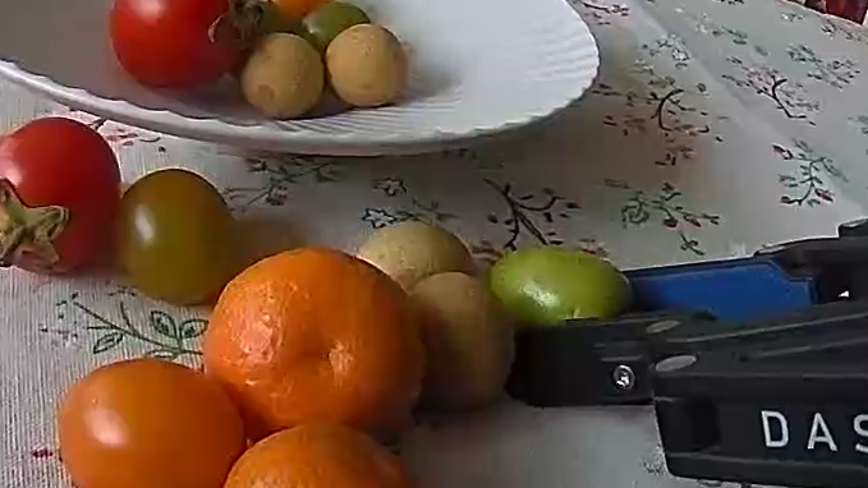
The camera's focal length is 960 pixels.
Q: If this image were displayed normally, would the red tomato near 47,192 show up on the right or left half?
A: left
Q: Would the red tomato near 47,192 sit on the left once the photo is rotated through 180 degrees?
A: no
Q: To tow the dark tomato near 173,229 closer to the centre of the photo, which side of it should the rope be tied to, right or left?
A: right
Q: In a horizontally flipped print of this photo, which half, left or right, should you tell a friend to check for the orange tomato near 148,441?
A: right
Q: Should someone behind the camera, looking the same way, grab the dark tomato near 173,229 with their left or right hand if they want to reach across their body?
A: right
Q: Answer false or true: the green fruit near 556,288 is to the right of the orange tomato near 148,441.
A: true
